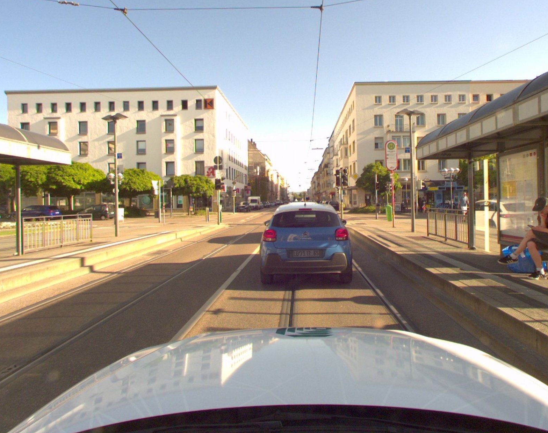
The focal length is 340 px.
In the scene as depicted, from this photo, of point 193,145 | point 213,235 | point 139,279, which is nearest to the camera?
point 139,279

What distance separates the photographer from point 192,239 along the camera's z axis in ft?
46.8

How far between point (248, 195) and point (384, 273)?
65.6 meters

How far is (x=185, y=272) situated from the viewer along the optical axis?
25.3ft

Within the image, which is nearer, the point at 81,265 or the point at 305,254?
the point at 305,254

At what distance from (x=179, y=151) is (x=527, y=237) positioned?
48.4m

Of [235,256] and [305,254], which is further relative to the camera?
[235,256]

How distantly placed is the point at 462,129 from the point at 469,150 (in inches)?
108

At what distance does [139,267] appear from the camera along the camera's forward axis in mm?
8567

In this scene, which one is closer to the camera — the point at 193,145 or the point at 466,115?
the point at 466,115

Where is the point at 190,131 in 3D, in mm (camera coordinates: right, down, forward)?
(-11733, -12003, 49012)

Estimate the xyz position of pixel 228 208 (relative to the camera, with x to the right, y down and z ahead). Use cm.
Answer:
(-719, -142, 5566)

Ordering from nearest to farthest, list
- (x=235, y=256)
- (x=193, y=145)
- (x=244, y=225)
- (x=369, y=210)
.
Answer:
(x=235, y=256), (x=244, y=225), (x=369, y=210), (x=193, y=145)

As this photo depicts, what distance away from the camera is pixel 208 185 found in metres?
41.0

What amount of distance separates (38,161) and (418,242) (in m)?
10.0

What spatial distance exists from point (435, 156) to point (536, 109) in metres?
4.38

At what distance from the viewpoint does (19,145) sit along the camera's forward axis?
726 cm

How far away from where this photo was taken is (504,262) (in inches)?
204

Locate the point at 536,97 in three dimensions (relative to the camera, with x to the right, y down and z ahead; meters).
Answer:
(3.15, -1.40, 3.77)

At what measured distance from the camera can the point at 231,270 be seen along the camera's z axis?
7.53 meters

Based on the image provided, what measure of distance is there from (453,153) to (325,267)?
484 cm

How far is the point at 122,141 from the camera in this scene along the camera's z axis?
4984cm

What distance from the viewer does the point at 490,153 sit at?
7109mm
